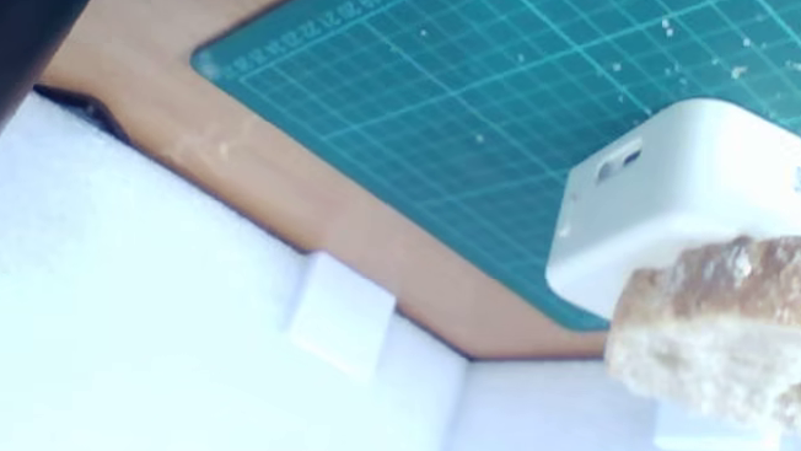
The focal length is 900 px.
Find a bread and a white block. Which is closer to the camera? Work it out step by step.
Bread: pixel (765, 366), depth ~ 34.2 cm
White block: pixel (340, 321), depth ~ 66.8 cm
Depths: 34.2 < 66.8
Closer: bread
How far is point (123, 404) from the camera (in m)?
0.570
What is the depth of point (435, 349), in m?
0.723
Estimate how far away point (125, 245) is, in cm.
59.5
